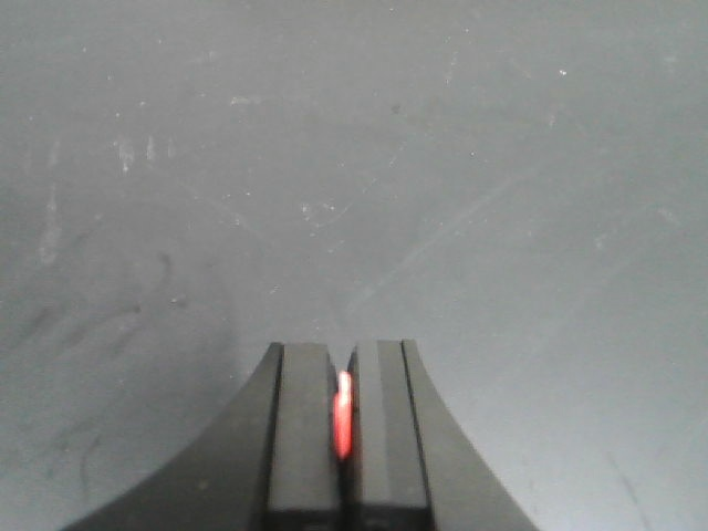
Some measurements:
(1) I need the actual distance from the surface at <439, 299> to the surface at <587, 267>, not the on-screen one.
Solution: 3 in
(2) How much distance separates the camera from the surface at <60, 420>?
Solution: 8 in
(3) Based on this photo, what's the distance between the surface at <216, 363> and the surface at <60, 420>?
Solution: 2 in
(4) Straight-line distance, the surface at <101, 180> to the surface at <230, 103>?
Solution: 3 in
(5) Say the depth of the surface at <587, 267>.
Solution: 10 in
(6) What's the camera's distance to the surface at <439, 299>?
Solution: 9 in
